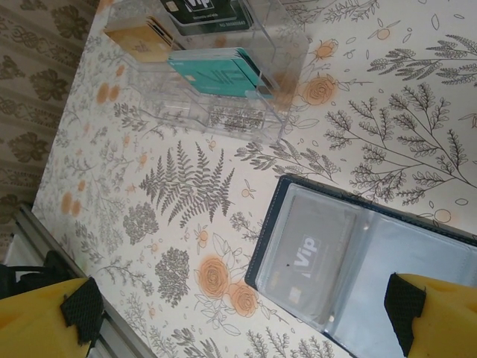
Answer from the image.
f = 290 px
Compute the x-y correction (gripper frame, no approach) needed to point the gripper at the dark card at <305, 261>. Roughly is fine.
right 2in and down 3in

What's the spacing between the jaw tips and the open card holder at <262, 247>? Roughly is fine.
7in

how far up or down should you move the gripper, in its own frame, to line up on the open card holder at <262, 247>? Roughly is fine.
down 4in

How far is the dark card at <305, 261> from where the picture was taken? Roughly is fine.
9in

